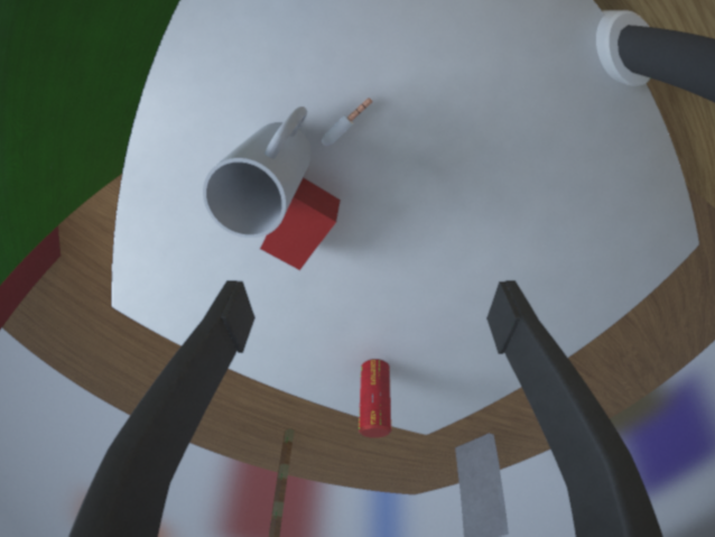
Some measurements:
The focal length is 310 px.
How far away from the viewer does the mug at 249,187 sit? The camera is 0.294 metres from the mug at 249,187.
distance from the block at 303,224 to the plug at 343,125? The distance is about 0.108 metres.
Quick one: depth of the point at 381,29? It's roughly 0.230 metres from the lens.
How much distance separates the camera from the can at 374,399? About 0.471 metres from the camera.
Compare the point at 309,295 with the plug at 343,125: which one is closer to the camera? Looks like the plug at 343,125.
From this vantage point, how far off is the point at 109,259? Depth: 1.378 metres.
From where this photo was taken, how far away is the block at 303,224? I'd estimate 0.312 metres.
